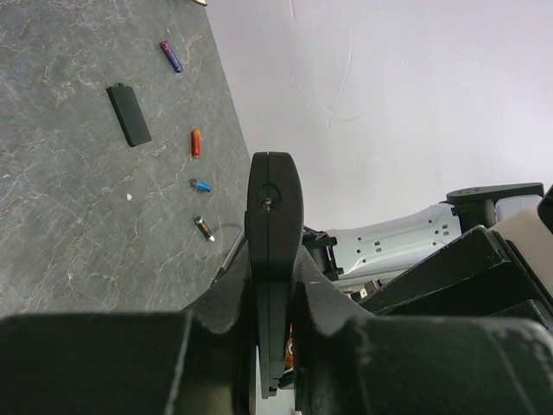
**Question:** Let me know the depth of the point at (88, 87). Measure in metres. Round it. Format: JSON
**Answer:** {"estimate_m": 0.28}

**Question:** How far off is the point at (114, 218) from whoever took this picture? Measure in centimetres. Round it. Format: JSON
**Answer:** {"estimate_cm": 28}

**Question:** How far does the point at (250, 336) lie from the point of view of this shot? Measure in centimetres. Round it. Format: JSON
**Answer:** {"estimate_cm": 9}

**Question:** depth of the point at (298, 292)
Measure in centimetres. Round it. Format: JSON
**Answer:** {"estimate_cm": 9}

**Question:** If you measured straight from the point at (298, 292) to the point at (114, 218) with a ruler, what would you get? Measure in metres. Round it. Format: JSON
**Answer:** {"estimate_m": 0.24}

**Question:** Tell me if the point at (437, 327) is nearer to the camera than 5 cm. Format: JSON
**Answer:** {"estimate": true}

